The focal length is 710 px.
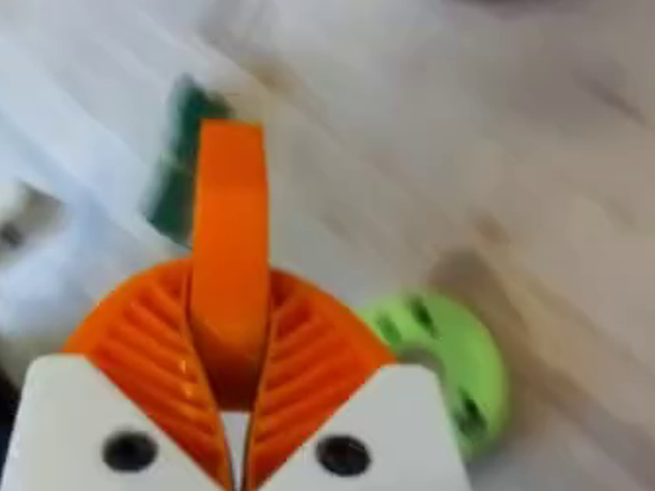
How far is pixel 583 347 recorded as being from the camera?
1.234 ft

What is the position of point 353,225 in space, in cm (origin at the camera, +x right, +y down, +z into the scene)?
(1.5, -1.2, 43.7)

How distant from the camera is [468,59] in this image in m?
0.434

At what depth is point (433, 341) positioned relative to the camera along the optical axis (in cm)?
38.4

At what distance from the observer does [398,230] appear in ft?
1.396

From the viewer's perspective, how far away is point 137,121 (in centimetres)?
51.8

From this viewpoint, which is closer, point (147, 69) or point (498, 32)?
point (498, 32)

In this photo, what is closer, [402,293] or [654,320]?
[654,320]

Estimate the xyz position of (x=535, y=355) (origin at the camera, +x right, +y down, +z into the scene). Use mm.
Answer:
(104, 57, 384)

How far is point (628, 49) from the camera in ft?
1.321

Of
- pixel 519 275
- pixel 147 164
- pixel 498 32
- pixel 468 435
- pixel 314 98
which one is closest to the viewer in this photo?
pixel 468 435

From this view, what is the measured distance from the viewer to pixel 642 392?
0.362 m

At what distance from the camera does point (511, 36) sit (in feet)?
1.402

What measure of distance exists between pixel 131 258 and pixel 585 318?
0.289 meters

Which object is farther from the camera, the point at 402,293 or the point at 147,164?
the point at 147,164

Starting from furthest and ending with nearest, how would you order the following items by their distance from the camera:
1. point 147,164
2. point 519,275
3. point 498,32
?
point 147,164, point 498,32, point 519,275

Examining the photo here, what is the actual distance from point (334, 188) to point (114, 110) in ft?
0.647

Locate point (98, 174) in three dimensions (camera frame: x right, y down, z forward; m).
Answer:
(-0.172, -0.054, 0.520)

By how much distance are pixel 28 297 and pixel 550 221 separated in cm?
37.0

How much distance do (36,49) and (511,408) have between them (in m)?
0.465

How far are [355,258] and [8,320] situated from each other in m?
0.283

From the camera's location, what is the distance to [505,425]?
1.244ft

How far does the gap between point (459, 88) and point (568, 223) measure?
10.1cm
